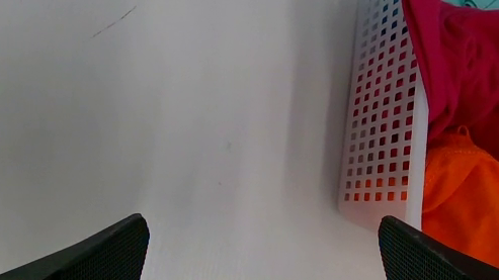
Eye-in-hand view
How far would my fingertips travel in a straight line to get to the white tub at 380,107?
Options: 19cm | 12cm | 47cm | 30cm
Answer: 19cm
